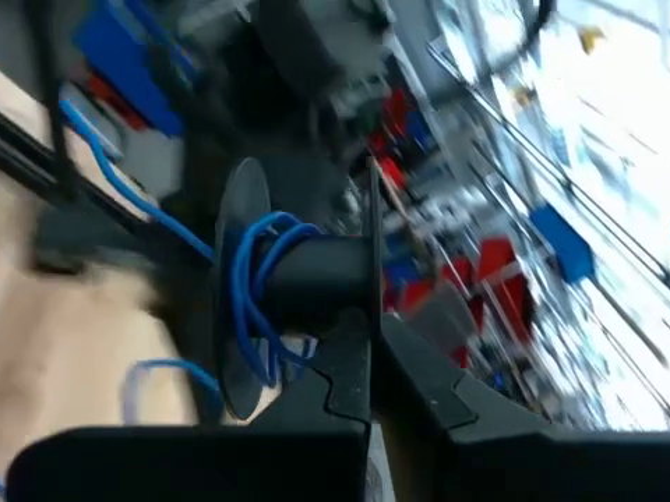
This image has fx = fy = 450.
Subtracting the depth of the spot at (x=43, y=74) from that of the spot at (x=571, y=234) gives 2.55 metres.
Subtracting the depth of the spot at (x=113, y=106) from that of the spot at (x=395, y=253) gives 1.80 metres.
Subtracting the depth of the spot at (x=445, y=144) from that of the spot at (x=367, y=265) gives -4.99 metres.
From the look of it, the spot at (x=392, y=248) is 3.77 metres from the camera.
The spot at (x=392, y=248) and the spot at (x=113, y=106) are 2.40 metres apart.
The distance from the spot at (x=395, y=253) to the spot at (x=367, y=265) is 3.68 metres.
